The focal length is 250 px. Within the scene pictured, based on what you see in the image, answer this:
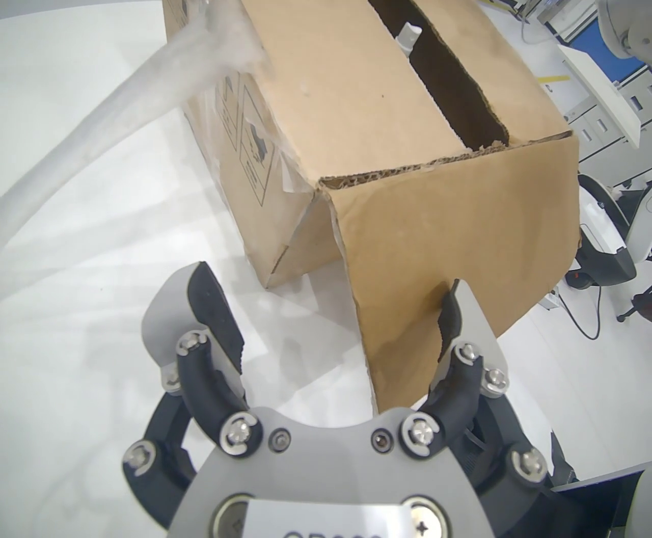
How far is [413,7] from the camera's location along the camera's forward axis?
198 mm

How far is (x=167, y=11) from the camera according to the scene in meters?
0.16

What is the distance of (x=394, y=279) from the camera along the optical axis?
11.0cm

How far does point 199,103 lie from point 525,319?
5.350ft

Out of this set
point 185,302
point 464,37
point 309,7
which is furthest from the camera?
point 464,37

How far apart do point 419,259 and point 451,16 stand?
10.12 inches

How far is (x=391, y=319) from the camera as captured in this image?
115 mm

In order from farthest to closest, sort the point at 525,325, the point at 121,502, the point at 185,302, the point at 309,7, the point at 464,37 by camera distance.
the point at 525,325 > the point at 464,37 > the point at 121,502 > the point at 309,7 > the point at 185,302

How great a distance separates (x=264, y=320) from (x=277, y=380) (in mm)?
53

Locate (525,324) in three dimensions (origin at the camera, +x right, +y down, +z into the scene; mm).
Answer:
(1034, 295, 1265)

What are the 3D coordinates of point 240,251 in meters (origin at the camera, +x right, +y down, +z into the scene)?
(-0.086, -0.017, 0.227)

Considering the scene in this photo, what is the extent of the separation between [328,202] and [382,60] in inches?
3.82

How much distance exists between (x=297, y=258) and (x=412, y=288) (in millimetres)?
85

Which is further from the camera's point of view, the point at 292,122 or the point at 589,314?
the point at 589,314

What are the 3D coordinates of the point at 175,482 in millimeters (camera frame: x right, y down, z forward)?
(-41, 56, 59)

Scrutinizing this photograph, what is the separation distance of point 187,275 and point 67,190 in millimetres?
200

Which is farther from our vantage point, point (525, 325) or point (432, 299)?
point (525, 325)

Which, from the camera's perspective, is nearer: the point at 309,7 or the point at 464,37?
the point at 309,7

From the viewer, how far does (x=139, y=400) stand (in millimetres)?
170

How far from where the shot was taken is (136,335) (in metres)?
0.18

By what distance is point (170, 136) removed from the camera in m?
0.24

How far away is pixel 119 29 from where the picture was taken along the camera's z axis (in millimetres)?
249

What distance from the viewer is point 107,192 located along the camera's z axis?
0.20m
